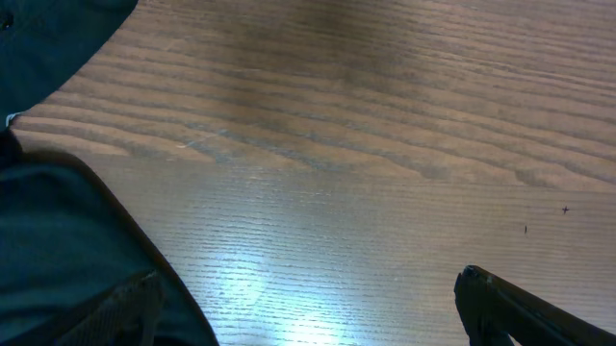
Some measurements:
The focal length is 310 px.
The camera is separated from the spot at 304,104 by 23.6cm.
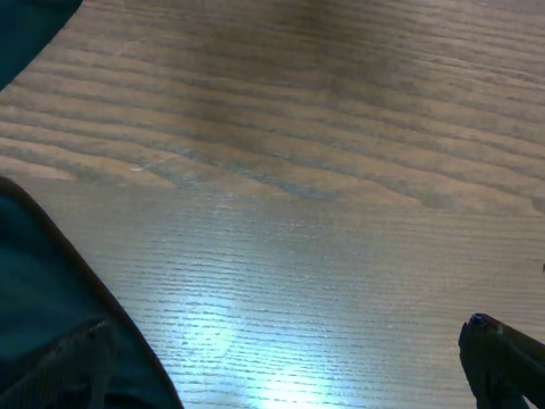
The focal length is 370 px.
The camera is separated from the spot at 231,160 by 23.5cm.
